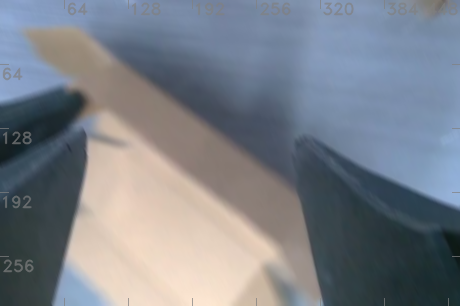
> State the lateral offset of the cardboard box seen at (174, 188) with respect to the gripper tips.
0.019m to the left
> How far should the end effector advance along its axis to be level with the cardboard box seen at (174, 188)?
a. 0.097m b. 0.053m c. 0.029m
a
